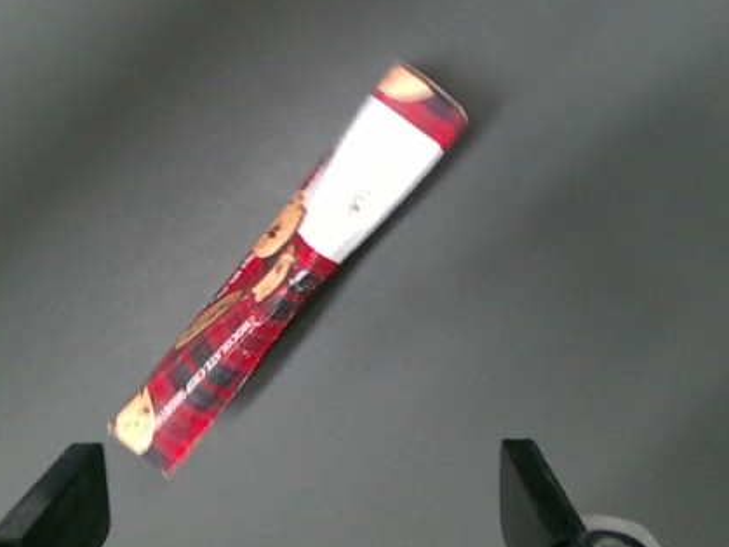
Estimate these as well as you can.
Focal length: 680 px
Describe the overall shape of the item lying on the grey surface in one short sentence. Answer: It is long and narrow, roughly like a stretched rectangle.
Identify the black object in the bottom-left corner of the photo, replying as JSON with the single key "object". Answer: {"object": "gripper finger"}
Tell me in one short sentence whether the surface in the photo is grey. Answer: Yes, the surface is grey.
Can you tell how far the spot at pixel (550, 251) is from the camera? In cm, please. Digits only. Answer: 38.4
Depth reading at the spot at pixel (237, 270)? In cm, please. Digits only. Answer: 35.9
Which has the lower depth value, the spot at pixel (141, 377) or the red cookie box at (291, 263)? Answer: red cookie box at (291, 263)
